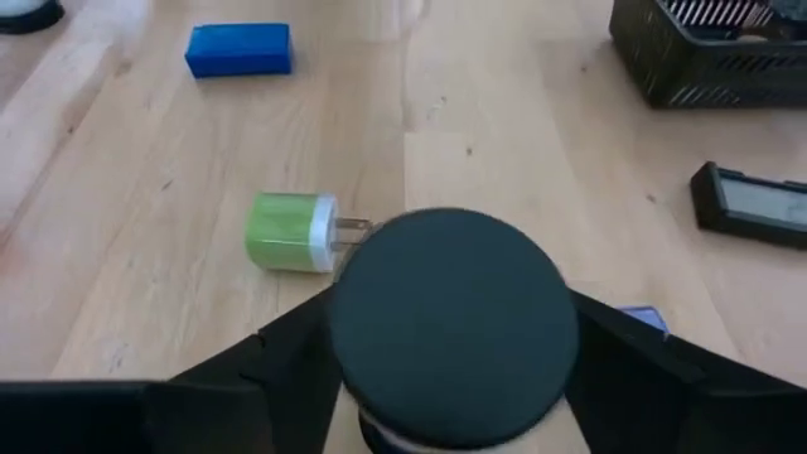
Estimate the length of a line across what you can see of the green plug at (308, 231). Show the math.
Real size ~ 3.4 cm
Endpoints: (308, 271), (309, 193)
Size in the image = sqrt((309 - 308)**2 + (271 - 193)**2) = 78 px
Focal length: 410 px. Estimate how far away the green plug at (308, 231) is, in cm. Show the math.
Distance from the camera = focal length * real size / size in the image = 410 * 3.4 / 78 = 17.9 cm
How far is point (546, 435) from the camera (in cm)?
15.4
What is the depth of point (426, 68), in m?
0.28
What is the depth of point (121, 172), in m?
0.22
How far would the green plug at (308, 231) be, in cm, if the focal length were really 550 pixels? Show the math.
Distance from the camera = focal length * real size / size in the image = 550 * 3.4 / 78 = 24.0 cm
